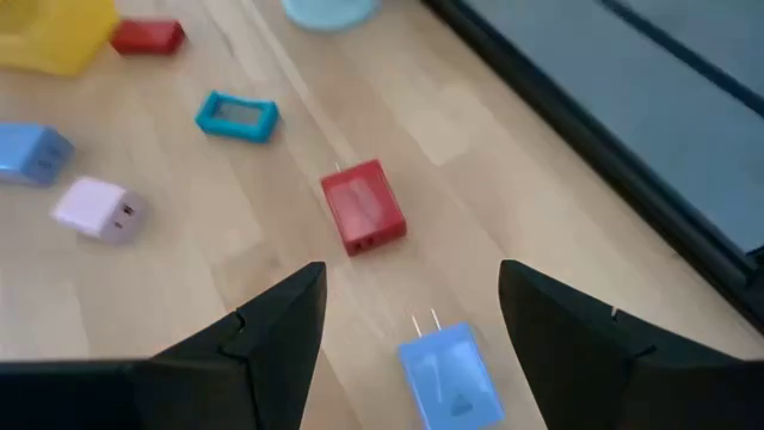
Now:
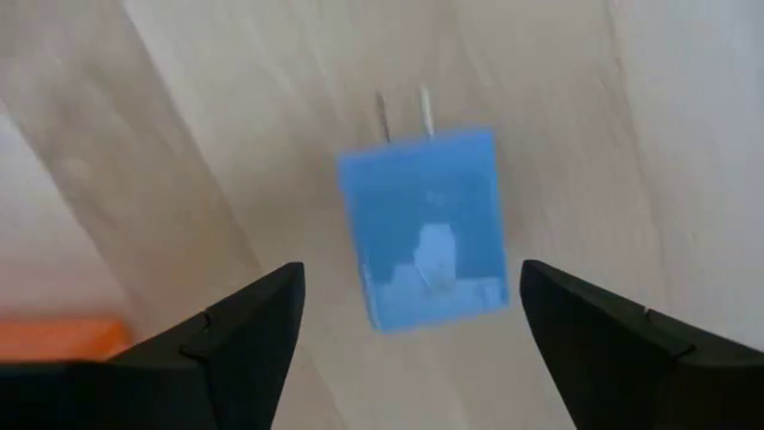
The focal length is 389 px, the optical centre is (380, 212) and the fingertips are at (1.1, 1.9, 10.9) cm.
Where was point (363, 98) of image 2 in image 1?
[405, 318]
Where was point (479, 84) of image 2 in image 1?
[458, 305]
